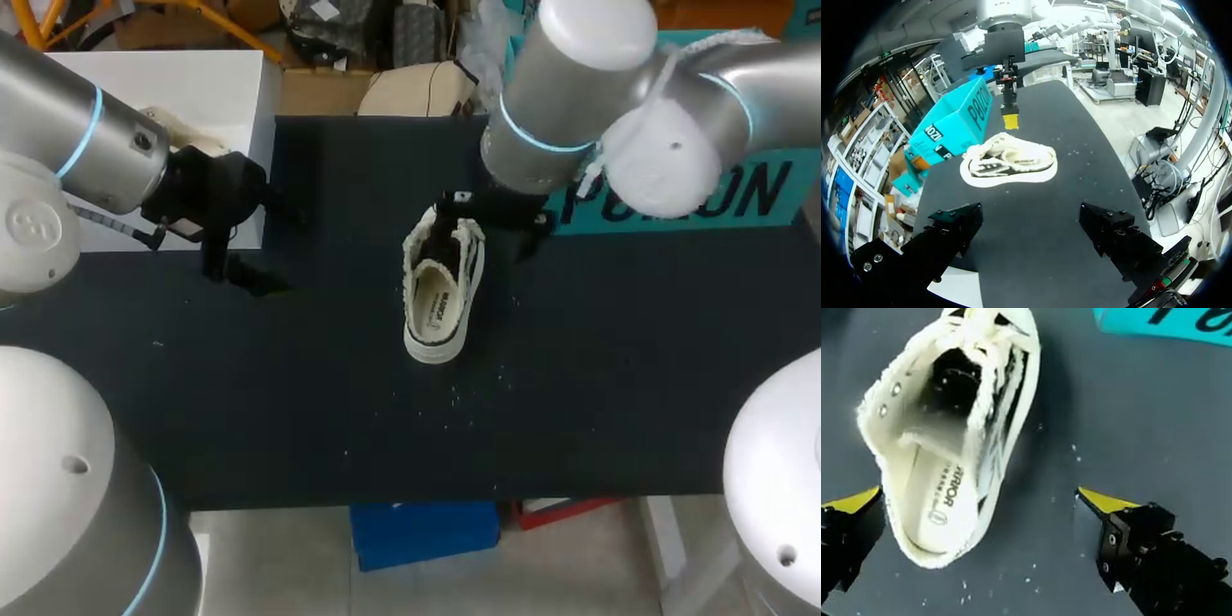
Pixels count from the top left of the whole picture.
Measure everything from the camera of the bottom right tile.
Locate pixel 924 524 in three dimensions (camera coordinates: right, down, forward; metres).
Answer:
(-0.083, 0.056, 0.204)

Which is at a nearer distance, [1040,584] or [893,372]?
[893,372]

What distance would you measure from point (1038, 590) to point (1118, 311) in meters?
0.28

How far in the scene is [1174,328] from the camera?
0.21 m

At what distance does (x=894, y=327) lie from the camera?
0.24 meters

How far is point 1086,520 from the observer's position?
109 millimetres

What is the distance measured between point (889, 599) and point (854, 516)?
234mm

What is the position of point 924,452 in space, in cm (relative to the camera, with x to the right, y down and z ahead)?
(-8.4, -0.6, 20.2)

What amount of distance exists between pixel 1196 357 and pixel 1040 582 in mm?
297

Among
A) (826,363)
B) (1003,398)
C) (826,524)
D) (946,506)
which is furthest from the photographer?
(826,363)

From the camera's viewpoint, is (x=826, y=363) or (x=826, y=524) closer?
(x=826, y=524)

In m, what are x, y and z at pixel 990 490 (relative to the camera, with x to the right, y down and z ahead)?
(-0.027, 0.022, 0.197)

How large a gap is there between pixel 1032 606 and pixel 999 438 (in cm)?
18.0

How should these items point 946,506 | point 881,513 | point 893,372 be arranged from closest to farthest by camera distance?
point 881,513 < point 893,372 < point 946,506

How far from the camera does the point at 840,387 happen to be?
0.23 metres

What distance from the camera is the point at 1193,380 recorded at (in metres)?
0.24

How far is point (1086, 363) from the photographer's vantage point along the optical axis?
23.7cm

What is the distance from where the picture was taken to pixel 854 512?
7.6cm

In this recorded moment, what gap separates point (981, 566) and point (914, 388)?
17.6cm

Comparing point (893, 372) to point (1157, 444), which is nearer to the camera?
point (893, 372)

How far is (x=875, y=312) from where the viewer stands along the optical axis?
23.5 centimetres

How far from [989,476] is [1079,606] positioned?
0.18 meters

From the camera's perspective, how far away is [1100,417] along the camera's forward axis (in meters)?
0.24
